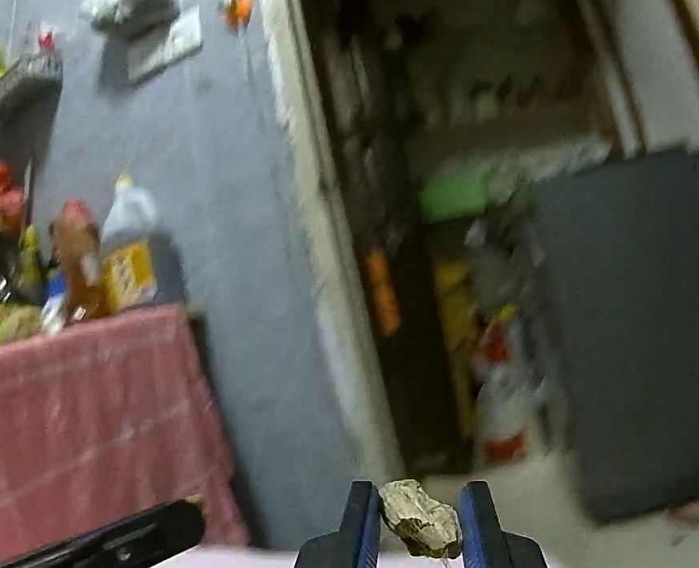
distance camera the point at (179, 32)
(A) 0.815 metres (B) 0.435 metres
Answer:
A
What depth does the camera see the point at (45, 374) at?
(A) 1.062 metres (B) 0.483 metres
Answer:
B
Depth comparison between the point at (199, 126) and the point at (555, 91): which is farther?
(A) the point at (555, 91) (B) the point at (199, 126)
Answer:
A
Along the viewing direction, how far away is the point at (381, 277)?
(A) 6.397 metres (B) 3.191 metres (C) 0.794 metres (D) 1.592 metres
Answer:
D
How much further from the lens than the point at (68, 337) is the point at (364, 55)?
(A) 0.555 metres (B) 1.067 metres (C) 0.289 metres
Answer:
B
